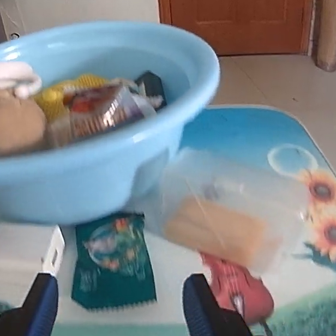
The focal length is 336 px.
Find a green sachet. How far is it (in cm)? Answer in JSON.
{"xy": [114, 262], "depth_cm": 21.4}
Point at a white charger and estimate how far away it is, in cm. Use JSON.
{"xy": [24, 251], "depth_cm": 20.9}
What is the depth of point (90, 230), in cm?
23.9
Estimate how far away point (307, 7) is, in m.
1.438
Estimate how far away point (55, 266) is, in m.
0.221
